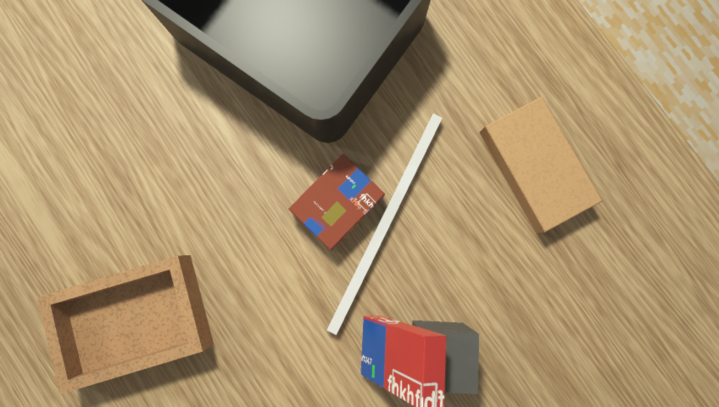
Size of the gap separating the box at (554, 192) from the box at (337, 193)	9.8 centimeters
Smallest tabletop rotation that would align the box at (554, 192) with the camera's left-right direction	62 deg
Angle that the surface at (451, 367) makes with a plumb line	90 deg
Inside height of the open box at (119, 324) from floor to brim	2.0 centimeters
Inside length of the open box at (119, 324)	9.5 centimeters
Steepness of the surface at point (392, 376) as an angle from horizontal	65 deg
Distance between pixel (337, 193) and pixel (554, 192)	17.3 centimeters
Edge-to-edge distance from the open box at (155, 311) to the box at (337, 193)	9.2 centimeters
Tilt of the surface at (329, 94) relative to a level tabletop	0 deg
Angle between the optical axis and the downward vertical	5 deg
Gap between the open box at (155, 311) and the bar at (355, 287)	9.4 centimeters
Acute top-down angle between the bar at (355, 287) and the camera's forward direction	26 deg
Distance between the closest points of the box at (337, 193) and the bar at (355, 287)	0.6 centimeters
